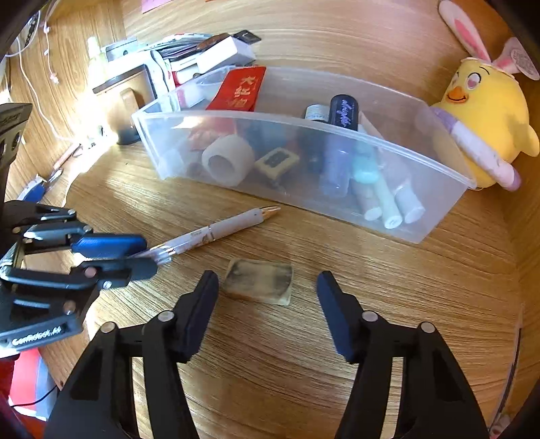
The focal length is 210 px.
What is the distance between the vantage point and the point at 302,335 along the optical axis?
10.6 centimetres

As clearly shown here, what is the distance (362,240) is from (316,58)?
298mm

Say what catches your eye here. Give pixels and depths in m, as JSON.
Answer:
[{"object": "brown holder", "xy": [127, 98], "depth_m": 0.179}]

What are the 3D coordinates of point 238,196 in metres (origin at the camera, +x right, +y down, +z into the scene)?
(-0.024, -0.024, 0.175)

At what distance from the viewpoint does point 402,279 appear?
0.120 m

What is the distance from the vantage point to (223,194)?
0.582 ft

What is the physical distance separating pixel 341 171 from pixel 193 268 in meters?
0.115

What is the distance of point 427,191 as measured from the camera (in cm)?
9.8

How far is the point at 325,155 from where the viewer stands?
0.113 meters

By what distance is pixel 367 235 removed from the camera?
0.473ft

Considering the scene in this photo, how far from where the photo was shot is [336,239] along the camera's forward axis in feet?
0.473

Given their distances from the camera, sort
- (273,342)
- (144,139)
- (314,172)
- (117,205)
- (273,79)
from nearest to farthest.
1. (273,342)
2. (314,172)
3. (144,139)
4. (117,205)
5. (273,79)

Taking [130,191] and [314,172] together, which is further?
[130,191]

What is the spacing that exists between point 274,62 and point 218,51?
0.332 feet

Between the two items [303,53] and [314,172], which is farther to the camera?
[303,53]

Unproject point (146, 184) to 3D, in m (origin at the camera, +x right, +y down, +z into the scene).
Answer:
(-0.128, -0.043, 0.195)

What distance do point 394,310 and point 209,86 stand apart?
0.924 ft

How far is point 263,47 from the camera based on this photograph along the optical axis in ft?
0.856
